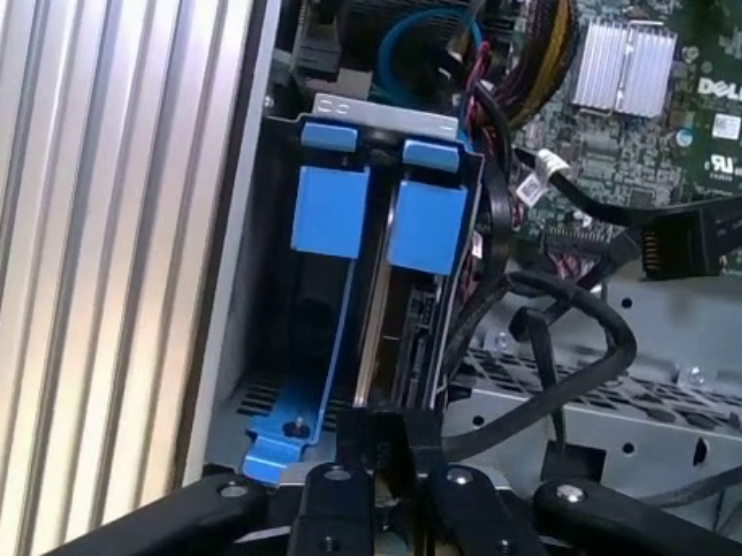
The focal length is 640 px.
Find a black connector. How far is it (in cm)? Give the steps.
Location: (678, 241)
Edges: (677, 213), (683, 277)
Apparent span = √((683 - 677)² + (277 - 213)²) = 64 px
True span ≈ 1.4 cm
Depth = focal length × true span / apparent span = 640 × 1.4 / 64 = 14.0 cm
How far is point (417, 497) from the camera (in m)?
0.12
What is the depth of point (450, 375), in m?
0.25
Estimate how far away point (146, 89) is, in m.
0.35
